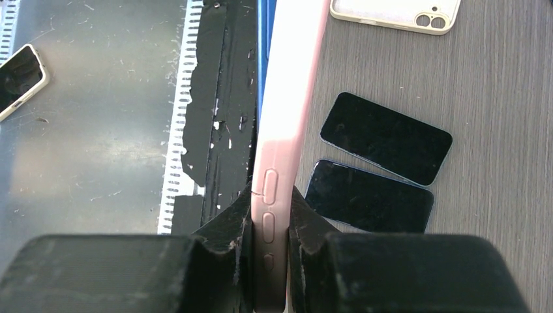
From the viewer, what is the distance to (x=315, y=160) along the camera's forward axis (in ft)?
1.206

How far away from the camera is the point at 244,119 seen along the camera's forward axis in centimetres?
39.5

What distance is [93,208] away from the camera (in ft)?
1.431

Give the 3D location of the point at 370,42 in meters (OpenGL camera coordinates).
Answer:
(0.120, 0.148, -0.362)

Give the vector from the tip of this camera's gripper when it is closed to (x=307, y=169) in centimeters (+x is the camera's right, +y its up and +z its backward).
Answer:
(4.1, 0.1, -21.9)

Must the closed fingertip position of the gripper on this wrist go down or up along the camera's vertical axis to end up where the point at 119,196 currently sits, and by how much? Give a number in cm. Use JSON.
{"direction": "down", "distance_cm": 4.3}

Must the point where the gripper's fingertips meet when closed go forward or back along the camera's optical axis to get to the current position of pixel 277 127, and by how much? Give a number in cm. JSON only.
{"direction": "back", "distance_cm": 7.2}

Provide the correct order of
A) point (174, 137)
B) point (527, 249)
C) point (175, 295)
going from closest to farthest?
point (175, 295), point (527, 249), point (174, 137)

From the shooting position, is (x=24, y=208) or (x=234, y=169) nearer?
(x=234, y=169)

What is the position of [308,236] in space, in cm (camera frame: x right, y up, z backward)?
(0.8, -2.2, -7.9)

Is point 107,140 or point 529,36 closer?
point 529,36

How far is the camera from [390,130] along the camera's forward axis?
34.2 cm

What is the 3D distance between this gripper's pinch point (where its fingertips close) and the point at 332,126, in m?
0.229

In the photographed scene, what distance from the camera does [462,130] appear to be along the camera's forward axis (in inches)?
13.05

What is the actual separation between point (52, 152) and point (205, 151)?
277 mm

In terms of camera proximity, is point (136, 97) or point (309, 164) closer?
point (309, 164)

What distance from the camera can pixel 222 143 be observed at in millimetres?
398

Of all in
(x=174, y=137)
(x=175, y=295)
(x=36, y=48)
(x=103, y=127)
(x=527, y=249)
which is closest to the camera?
(x=175, y=295)

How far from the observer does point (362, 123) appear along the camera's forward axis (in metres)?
0.351

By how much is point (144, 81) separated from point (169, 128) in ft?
0.293

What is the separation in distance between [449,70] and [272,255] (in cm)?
35.2

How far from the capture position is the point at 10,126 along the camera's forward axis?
485 mm

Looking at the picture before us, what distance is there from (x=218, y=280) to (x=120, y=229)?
444mm

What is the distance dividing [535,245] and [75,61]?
27.07 inches

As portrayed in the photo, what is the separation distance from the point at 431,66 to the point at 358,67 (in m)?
0.086

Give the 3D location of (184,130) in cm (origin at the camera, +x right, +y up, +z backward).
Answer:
(-13.6, 4.0, -41.0)

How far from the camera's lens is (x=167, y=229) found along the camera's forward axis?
15.98 inches
